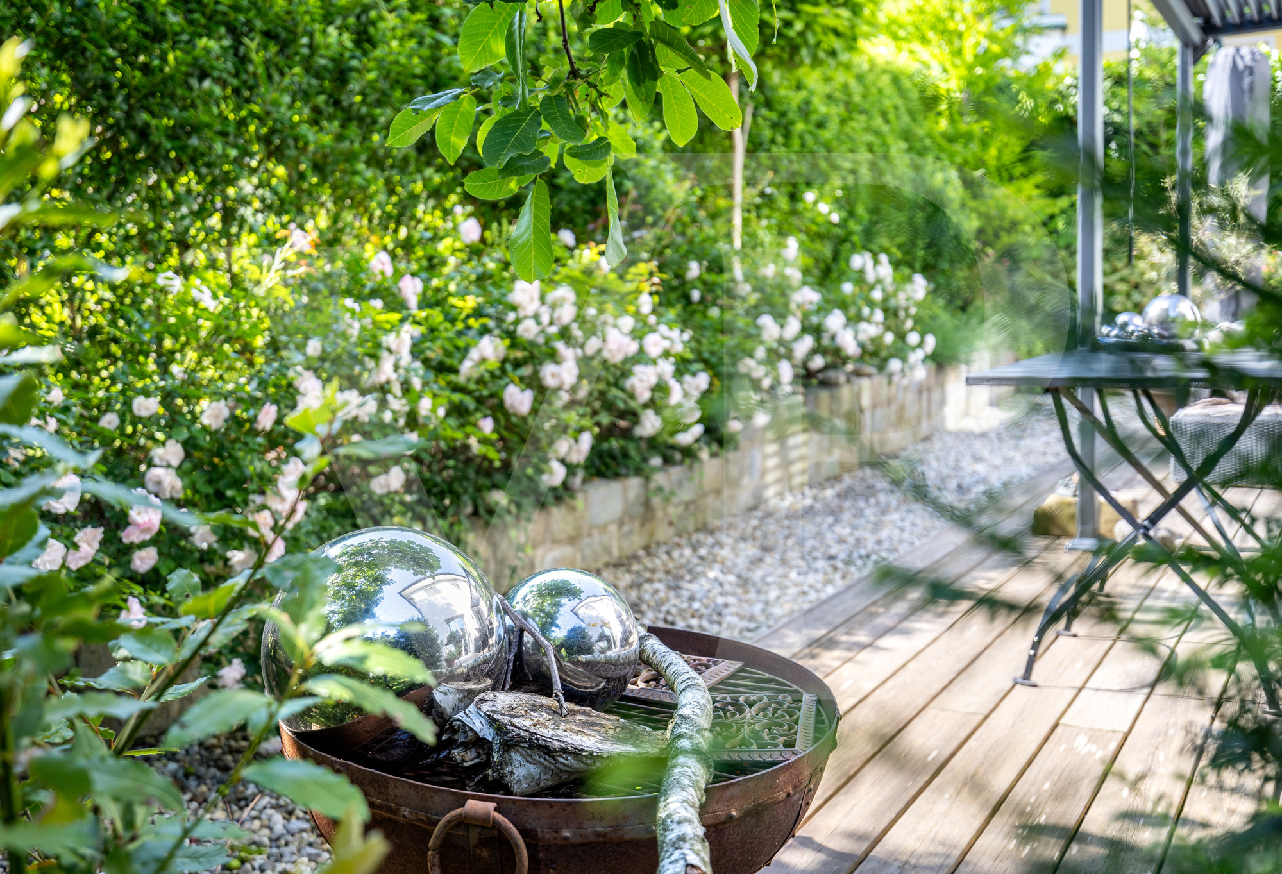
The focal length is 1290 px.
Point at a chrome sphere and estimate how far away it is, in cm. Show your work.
Position in the image: (400, 600)
Edges: (264, 638), (497, 600)
Size in the image = √((497 - 264)² + (638 - 600)²) = 236 px
Real size ≈ 27.0 cm
Distance = focal length · real size / size in the image = 1290 · 27.0 / 236 = 147.6 cm
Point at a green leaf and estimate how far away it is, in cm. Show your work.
Position in the image: (374, 703)
Edges: (313, 677), (435, 730)
Size in the image = √((435 - 313)² + (730 - 677)²) = 133 px
Real size ≈ 9.0 cm
Distance = focal length · real size / size in the image = 1290 · 9.0 / 133 = 87.3 cm
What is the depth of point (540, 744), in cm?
138.2
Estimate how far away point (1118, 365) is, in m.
0.78
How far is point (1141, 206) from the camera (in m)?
0.76
